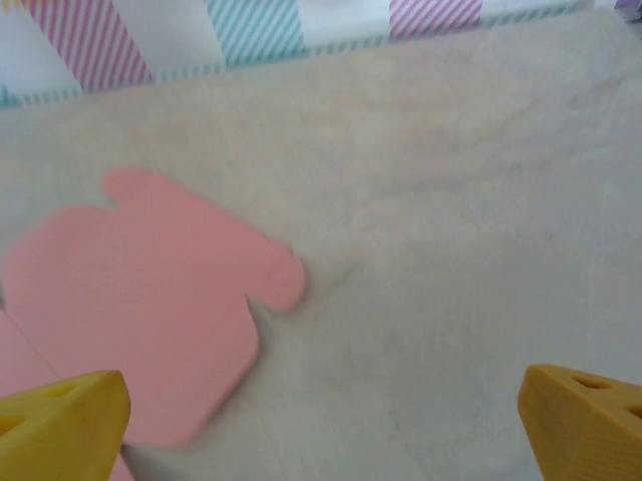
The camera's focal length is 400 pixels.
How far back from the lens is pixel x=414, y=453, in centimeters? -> 18.1 centimeters
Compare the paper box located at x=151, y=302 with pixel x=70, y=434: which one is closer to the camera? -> pixel x=70, y=434
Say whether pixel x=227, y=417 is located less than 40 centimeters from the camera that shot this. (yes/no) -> yes
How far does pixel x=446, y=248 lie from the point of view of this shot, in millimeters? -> 238 millimeters
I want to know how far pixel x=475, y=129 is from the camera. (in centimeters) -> 29.1 centimeters
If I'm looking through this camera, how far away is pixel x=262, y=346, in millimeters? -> 223 millimeters
